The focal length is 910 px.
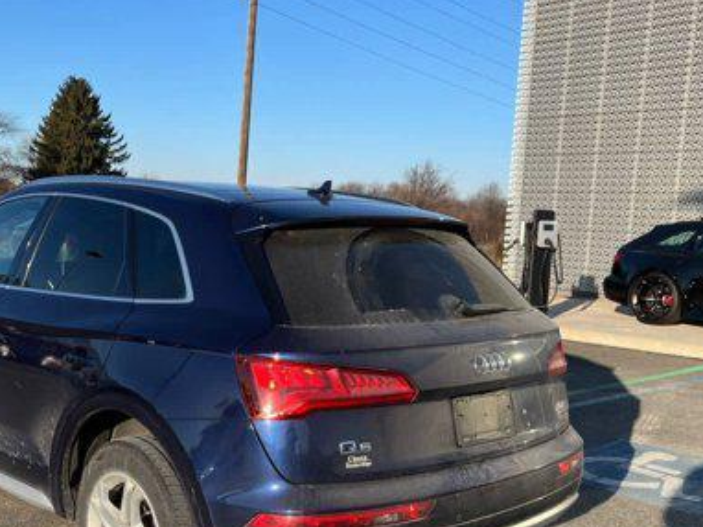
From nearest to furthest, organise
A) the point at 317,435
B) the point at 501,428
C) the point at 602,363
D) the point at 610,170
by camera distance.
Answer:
1. the point at 317,435
2. the point at 501,428
3. the point at 602,363
4. the point at 610,170

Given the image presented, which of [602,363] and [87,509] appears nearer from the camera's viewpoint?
[87,509]

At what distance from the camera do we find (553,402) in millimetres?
3687

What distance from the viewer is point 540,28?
68.5 ft

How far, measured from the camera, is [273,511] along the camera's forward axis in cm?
273

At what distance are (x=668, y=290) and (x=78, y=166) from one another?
182 feet

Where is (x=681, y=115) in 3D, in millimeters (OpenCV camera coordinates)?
(6350, -2841, 18501)

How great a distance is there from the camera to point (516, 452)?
3385 millimetres

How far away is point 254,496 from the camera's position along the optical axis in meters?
2.75

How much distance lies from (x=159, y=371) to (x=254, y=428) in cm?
46

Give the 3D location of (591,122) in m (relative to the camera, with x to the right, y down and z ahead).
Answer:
(5.02, -2.94, 19.95)

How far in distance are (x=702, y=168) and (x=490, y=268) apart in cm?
1551

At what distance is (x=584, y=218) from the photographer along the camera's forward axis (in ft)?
65.4

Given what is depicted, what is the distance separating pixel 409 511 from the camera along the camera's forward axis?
2.92 metres

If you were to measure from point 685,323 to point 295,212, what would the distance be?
11345mm

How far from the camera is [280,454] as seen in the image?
2750 mm

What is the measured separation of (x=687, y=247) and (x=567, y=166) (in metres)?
7.25

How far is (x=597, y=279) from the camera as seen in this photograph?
63.9 feet

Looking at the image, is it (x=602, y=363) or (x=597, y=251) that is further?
(x=597, y=251)

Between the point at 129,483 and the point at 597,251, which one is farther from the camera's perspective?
the point at 597,251

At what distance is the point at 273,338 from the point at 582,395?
581 centimetres

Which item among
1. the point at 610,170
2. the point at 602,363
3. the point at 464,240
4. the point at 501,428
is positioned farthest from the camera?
the point at 610,170

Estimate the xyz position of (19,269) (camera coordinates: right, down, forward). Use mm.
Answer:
(-1498, 26, 3978)
